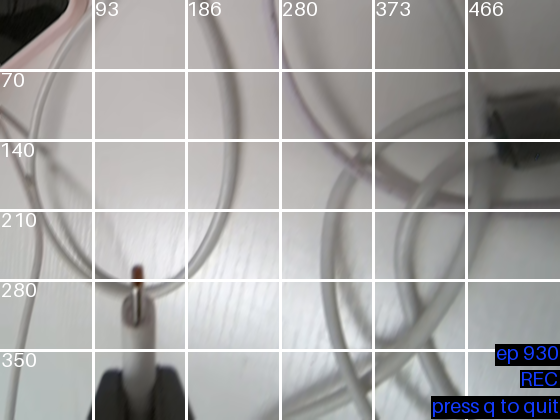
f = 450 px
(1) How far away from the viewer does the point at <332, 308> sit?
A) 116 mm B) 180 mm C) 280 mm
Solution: B) 180 mm
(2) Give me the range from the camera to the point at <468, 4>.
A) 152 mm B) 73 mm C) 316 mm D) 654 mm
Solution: A) 152 mm
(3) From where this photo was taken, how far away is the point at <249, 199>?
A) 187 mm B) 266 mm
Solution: A) 187 mm
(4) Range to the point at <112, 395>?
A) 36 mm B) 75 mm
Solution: B) 75 mm
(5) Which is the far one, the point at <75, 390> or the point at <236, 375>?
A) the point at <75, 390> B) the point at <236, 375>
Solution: A) the point at <75, 390>
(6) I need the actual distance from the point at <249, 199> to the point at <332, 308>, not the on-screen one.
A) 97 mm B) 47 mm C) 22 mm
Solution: B) 47 mm
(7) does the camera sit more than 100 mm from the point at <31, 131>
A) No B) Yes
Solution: B) Yes
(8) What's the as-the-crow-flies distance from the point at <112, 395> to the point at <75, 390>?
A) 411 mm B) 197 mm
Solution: B) 197 mm
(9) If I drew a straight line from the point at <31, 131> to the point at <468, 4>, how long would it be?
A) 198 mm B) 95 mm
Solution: A) 198 mm
